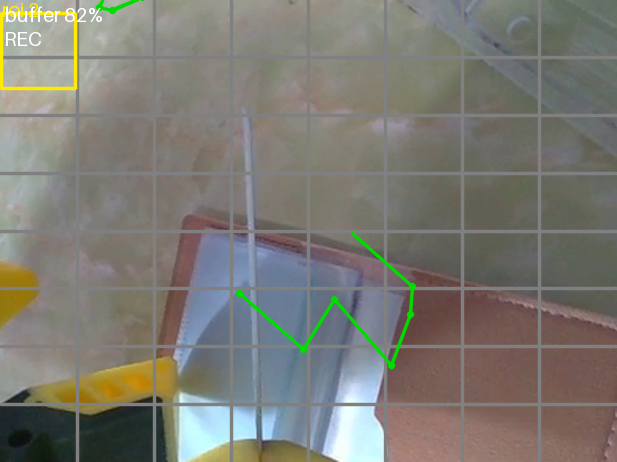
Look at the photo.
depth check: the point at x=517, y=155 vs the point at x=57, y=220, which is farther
the point at x=57, y=220
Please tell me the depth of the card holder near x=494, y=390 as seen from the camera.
15.9 cm
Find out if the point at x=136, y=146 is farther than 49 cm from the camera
nope
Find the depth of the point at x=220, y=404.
20.7 cm
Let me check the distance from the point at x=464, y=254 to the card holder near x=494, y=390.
3.7 cm
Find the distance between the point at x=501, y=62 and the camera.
17.4 cm
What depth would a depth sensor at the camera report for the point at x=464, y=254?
17.0 cm
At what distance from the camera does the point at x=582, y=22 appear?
16.2 cm
